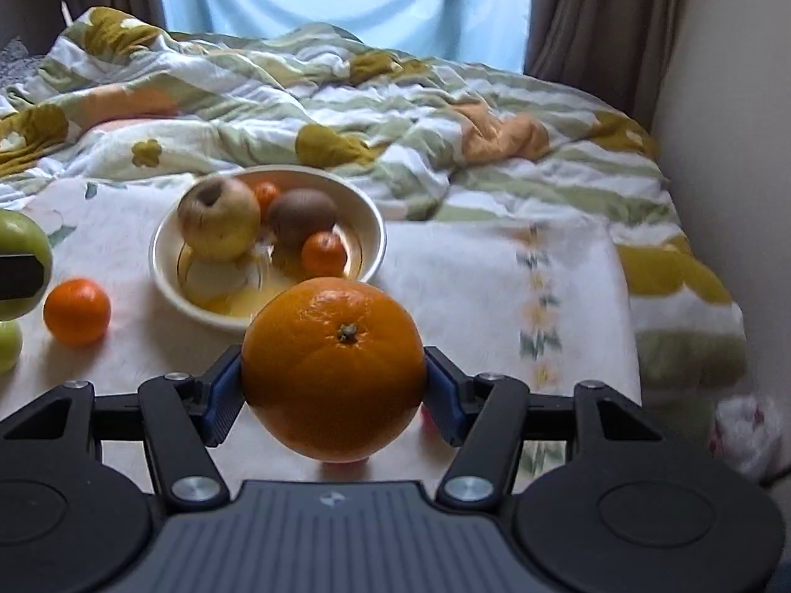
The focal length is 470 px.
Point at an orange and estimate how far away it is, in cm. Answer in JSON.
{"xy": [77, 312], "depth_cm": 31.1}
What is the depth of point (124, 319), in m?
0.351
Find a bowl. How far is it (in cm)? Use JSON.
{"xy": [374, 230], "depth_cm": 38.8}
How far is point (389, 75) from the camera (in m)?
1.103
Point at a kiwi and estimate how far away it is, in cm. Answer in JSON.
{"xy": [303, 214], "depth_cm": 38.3}
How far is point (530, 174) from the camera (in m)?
0.822
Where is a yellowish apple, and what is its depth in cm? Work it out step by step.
Location: (219, 217)
Endpoints: (219, 176), (219, 262)
Apparent span = 262 - 176 = 86 px
True span ≈ 7.0 cm
Distance = focal length × true span / apparent span = 470 × 7.0 / 86 = 38.3 cm
